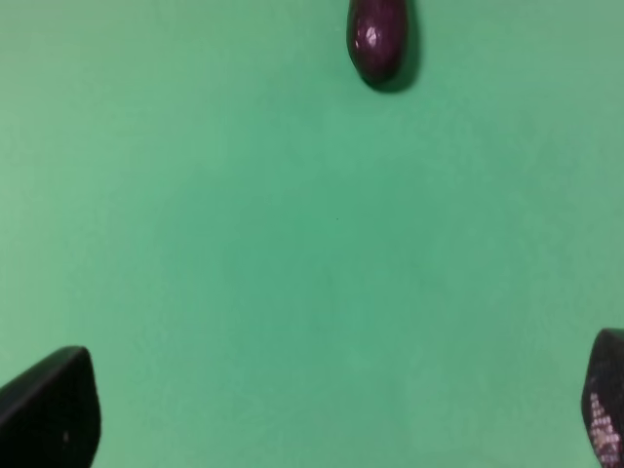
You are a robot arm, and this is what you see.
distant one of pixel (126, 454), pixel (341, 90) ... Pixel (341, 90).
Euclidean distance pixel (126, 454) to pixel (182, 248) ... 12.3 cm.
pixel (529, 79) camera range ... 42.9 cm.
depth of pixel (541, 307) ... 35.7 cm.
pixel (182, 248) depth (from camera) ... 37.5 cm.
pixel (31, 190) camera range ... 39.4 cm.
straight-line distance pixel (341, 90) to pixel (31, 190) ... 22.1 cm.
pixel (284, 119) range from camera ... 41.6 cm.
